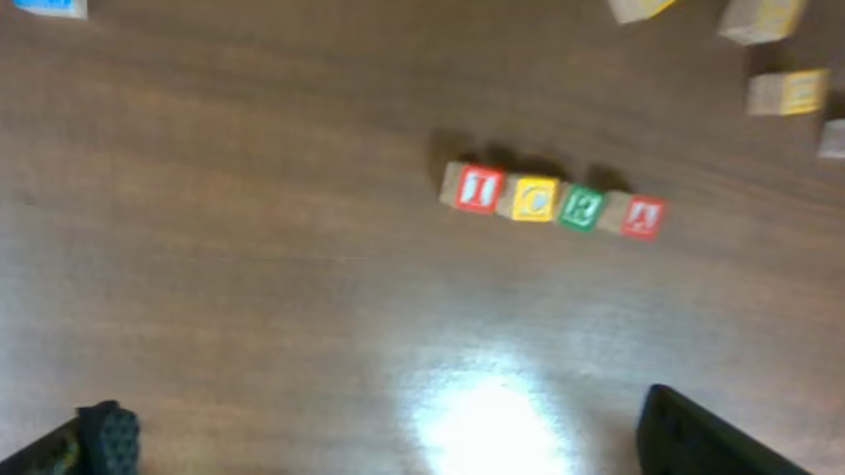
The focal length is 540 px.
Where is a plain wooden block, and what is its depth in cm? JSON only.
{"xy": [788, 92], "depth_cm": 40.8}
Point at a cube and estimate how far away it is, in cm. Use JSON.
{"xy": [766, 7], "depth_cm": 38.7}
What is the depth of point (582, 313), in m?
0.450
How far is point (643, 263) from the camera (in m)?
0.451
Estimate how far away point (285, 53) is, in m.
0.351
